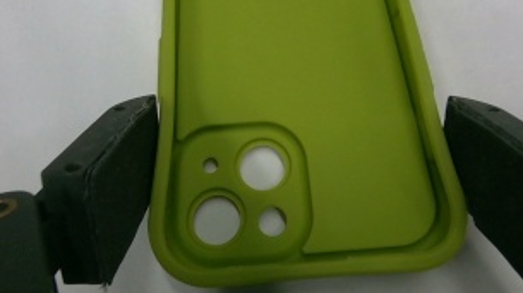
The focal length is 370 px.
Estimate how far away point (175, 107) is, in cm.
9.4
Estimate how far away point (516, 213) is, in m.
0.069
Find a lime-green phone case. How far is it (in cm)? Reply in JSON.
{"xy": [294, 72], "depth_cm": 10.0}
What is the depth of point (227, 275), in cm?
7.6
